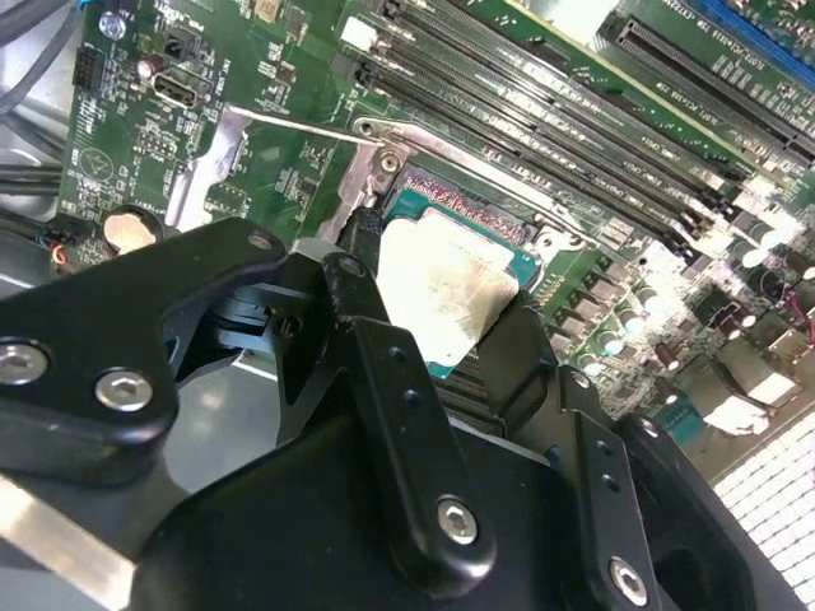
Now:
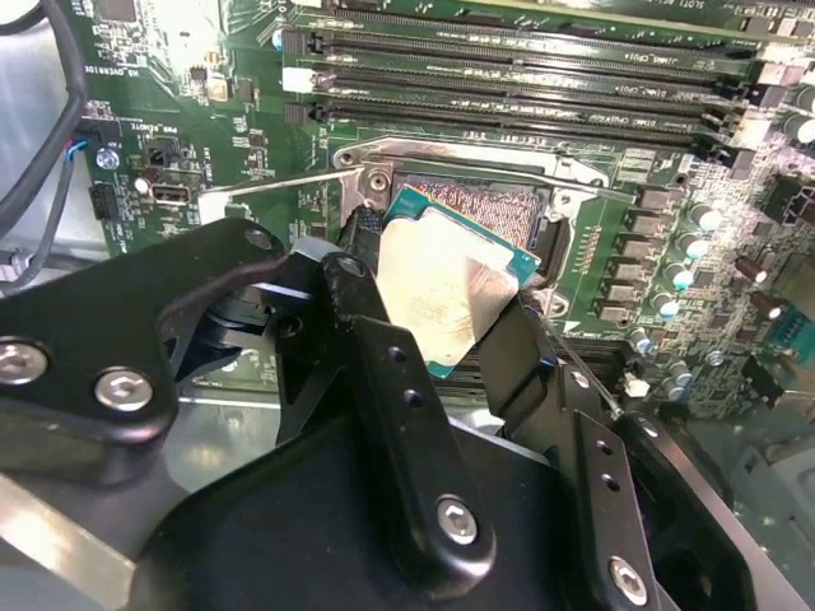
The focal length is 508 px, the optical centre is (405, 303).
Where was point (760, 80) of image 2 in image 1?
[735, 203]
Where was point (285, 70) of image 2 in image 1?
[350, 20]
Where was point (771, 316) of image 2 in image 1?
[667, 401]
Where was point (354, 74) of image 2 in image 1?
[407, 52]
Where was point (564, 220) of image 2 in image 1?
[539, 261]
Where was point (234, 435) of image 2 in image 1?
hidden
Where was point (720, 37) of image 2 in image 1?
[729, 154]
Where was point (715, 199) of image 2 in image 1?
[661, 287]
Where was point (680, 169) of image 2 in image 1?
[646, 252]
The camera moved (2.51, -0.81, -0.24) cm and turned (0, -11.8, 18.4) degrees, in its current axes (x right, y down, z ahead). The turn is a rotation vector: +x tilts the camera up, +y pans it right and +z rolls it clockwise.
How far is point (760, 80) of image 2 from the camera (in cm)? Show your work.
Same point in image 1: (735, 203)
Lens distortion: small
Corrected for the turn = (735, 203) rotated by (0, 11.8, -18.4) degrees = (846, 52)
Parallax in x = 846 - 760 = 86 px
Pixels from centre = 846 - 405 = 441 px
Depth = (focal length * move right - pixels from centre * move ahead) / parallax = (508 * 2.51 - 441 * (-0.24)) / 86 = (1275.08 - (-105.84)) / 86 = 1380.92 / 86 = 16.1 cm
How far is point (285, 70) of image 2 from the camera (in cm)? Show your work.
Same point in image 1: (350, 20)
Lens distortion: small
Corrected for the turn = (350, 20) rotated by (0, 11.8, -18.4) degrees = (368, 40)
Parallax in x = 368 - 285 = 83 px
Pixels from centre = 368 - 405 = -37 px
Depth = (focal length * move right - pixels from centre * move ahead) / parallax = (508 * 2.51 - (-37) * (-0.24)) / 83 = (1275.08 - 8.88) / 83 = 1266.2 / 83 = 15.3 cm
